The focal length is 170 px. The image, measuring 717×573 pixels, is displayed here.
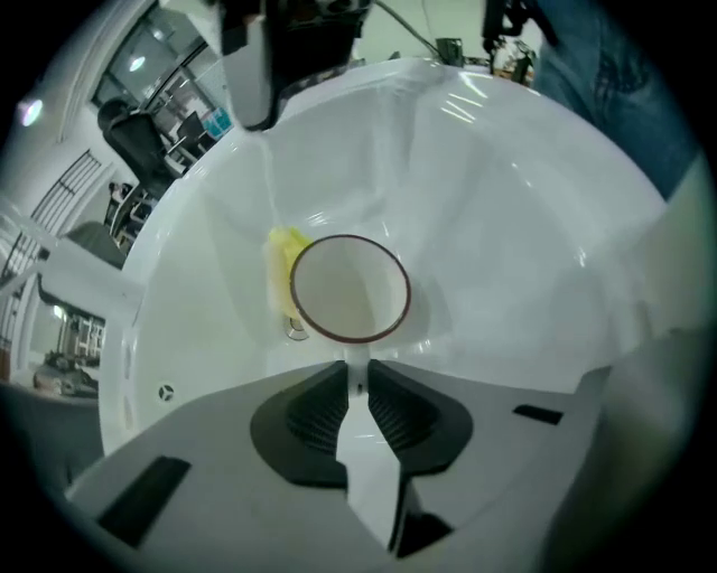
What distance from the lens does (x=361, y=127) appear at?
0.537 feet

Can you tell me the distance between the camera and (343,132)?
6.63 inches

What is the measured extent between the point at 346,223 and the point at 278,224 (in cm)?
12.0

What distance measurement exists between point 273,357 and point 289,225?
20.7cm

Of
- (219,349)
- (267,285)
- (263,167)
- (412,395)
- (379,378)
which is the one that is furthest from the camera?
(267,285)

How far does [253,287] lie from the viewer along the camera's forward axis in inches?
9.18

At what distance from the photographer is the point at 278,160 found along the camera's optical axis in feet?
0.61

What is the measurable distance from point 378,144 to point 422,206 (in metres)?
0.10

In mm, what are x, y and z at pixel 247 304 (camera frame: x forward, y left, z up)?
(217, 157, -35)

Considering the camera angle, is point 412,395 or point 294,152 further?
point 294,152

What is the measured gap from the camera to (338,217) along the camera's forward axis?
0.803ft

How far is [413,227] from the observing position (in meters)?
0.18

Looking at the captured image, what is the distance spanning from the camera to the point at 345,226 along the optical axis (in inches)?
9.40

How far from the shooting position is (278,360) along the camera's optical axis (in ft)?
0.67

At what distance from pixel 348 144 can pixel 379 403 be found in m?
0.27

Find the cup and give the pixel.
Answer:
(348,290)

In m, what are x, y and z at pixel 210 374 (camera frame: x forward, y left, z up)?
(0.142, 0.166, -0.107)

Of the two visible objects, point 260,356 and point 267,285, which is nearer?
point 260,356
